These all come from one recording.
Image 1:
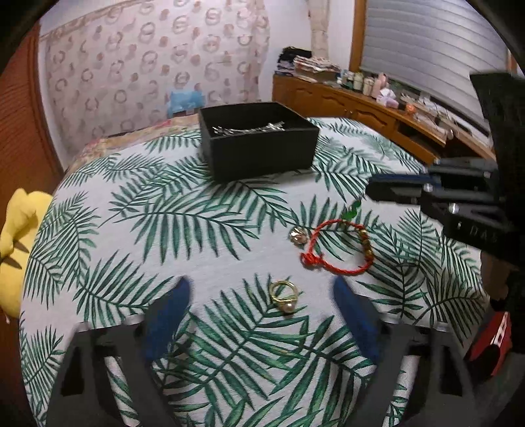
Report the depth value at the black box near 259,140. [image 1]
Somewhere near 7.7 inches.
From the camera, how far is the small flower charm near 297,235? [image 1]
It's 6.7 inches away.
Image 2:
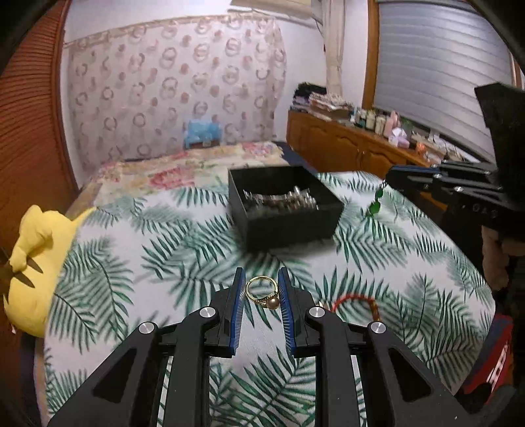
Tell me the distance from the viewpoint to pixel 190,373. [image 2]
I'd estimate 1.7 inches.
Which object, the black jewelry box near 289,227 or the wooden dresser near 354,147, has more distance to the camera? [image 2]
The wooden dresser is more distant.
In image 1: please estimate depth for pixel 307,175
9.4 inches.
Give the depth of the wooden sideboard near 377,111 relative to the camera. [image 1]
It's 40.3 inches away.
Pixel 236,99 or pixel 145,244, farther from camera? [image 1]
Farther: pixel 236,99
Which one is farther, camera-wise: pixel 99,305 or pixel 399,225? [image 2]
Pixel 399,225 is further away.
